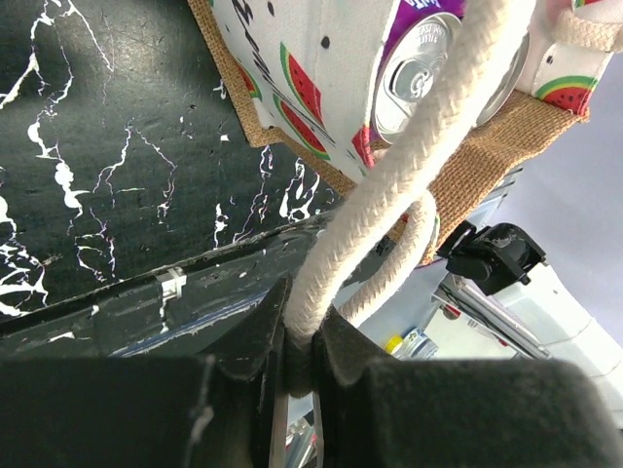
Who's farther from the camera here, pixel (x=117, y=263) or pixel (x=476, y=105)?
Pixel (x=117, y=263) is the more distant one.
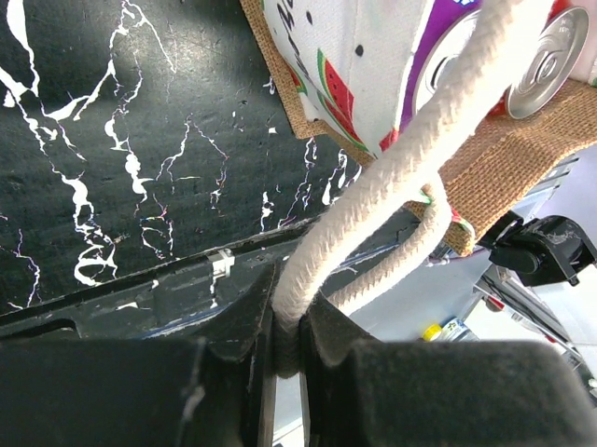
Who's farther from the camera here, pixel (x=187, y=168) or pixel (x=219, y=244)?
Pixel (x=219, y=244) is the more distant one.
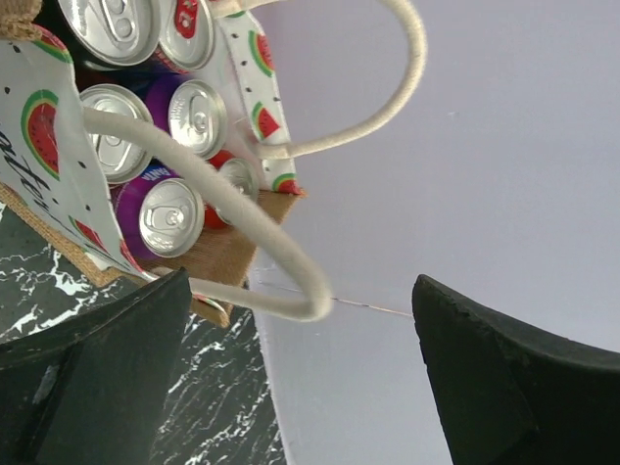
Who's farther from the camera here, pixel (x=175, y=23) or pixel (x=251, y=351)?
Pixel (x=251, y=351) is the more distant one.
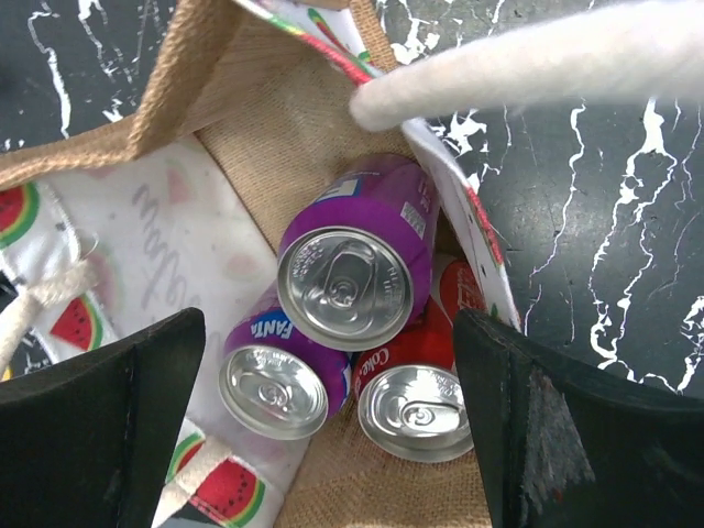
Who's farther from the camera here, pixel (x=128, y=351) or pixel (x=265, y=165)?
Pixel (x=265, y=165) is the more distant one.
